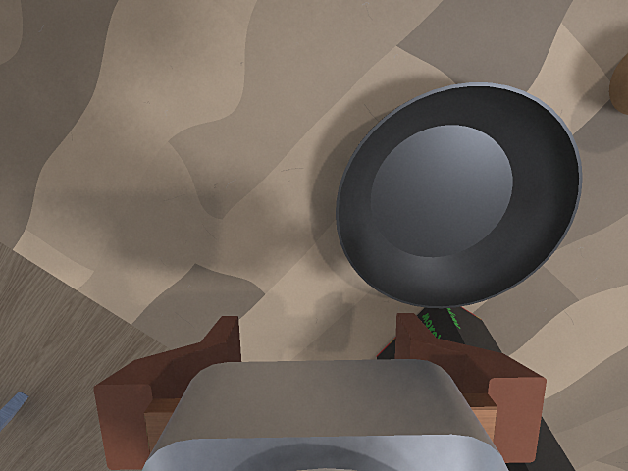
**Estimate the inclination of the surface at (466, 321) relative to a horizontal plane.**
90°

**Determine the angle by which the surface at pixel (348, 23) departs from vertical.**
90°

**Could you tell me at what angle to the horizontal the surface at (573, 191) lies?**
77°

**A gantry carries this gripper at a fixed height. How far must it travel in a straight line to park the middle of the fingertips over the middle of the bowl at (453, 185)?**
7 centimetres

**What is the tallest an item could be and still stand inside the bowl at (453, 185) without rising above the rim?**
2 centimetres

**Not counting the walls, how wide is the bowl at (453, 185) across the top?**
10 centimetres

